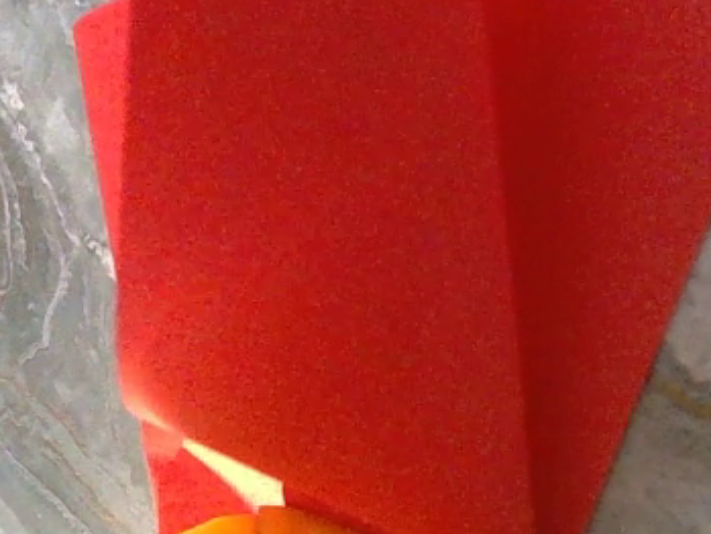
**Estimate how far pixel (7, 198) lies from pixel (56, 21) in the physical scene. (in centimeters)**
I get 4 cm.

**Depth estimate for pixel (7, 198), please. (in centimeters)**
Looks like 13 cm.

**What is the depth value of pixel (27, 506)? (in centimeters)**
Approximately 15 cm.

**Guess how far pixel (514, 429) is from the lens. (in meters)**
I'd estimate 0.07 m.

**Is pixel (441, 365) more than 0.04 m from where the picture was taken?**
yes

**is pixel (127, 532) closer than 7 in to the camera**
yes

